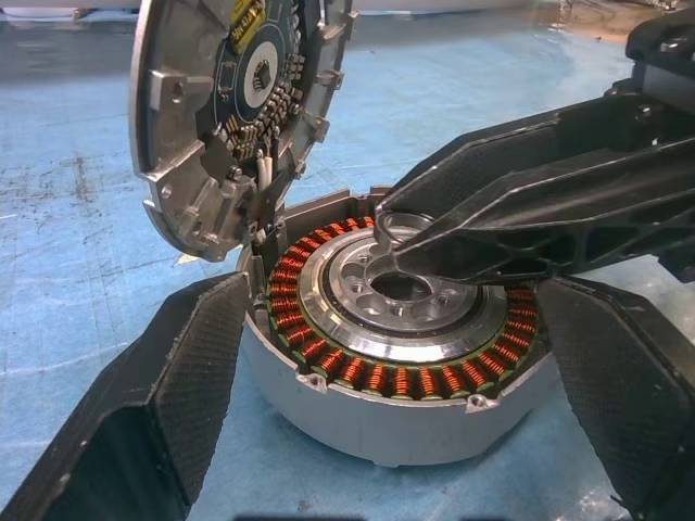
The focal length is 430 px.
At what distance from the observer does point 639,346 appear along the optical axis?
0.07 metres

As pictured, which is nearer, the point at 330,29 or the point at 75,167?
the point at 330,29

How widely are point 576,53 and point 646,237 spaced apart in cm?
53.0

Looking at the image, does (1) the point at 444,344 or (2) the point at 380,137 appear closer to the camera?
(1) the point at 444,344

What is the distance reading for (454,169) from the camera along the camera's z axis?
0.392ft

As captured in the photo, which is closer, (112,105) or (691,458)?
(691,458)

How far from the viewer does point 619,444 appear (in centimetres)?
7.0

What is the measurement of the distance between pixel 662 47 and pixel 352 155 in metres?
0.18

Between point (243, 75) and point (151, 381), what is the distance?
6.5 cm

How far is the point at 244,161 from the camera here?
0.11m

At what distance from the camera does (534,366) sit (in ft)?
0.32

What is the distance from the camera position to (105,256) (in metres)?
0.17

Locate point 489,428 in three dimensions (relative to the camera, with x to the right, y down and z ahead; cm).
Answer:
(3.4, 3.9, 10.0)

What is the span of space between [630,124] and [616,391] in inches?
2.88

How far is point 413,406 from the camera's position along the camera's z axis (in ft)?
0.30

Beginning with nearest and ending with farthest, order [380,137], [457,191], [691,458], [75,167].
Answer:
[691,458] < [457,191] < [75,167] < [380,137]

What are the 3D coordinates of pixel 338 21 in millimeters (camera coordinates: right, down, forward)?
(-2, -65, 114)

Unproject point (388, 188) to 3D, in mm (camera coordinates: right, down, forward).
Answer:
(15, -26, 152)

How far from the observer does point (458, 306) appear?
114 millimetres

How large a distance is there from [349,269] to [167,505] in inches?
2.98

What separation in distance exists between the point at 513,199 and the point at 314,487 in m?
0.08

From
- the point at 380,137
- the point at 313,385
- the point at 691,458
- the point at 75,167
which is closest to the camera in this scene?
the point at 691,458

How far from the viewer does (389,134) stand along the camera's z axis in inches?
11.39
